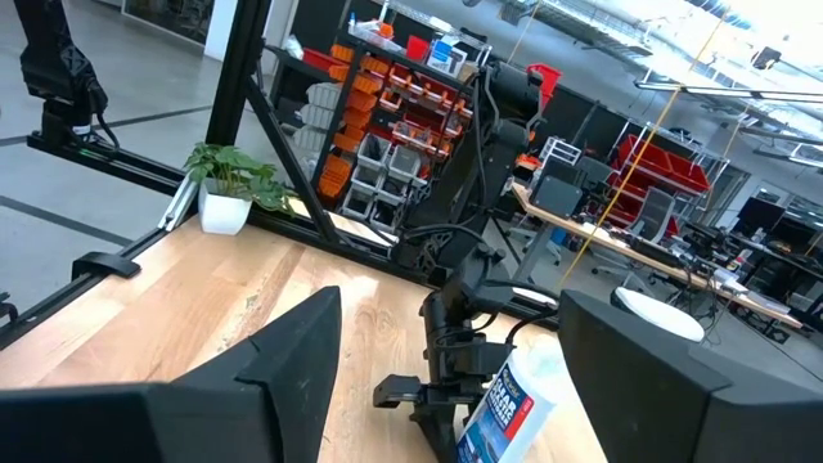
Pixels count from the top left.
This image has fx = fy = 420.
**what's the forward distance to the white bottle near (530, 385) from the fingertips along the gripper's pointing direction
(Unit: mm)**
188

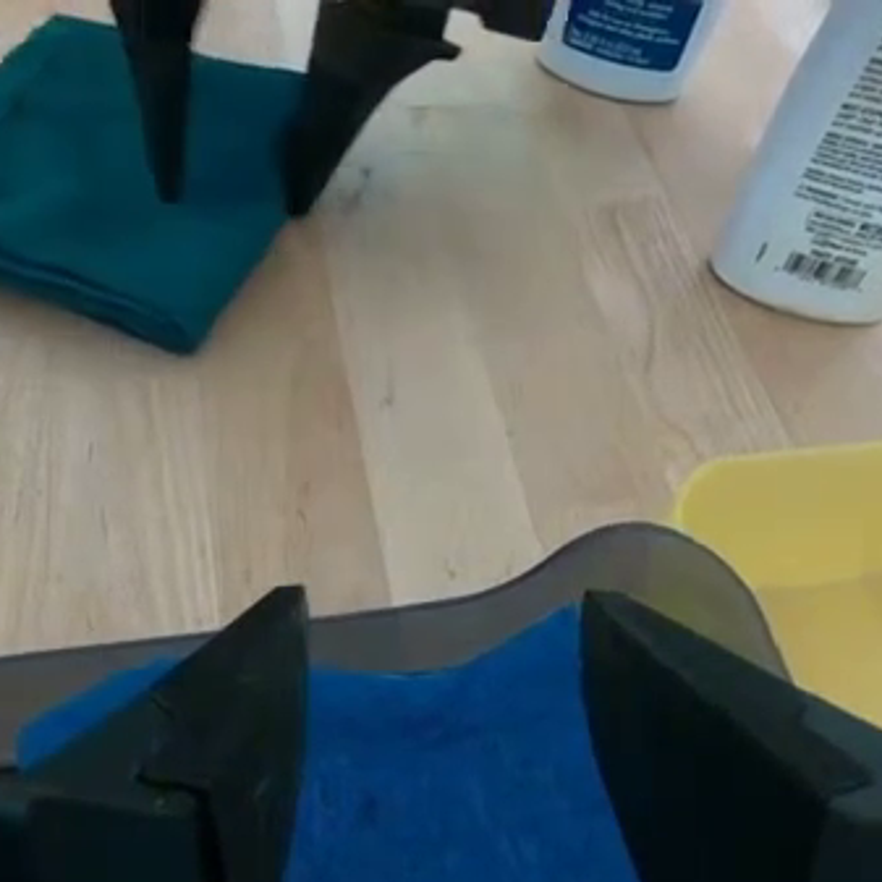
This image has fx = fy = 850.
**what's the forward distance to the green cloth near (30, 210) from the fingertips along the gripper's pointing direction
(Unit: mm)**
196

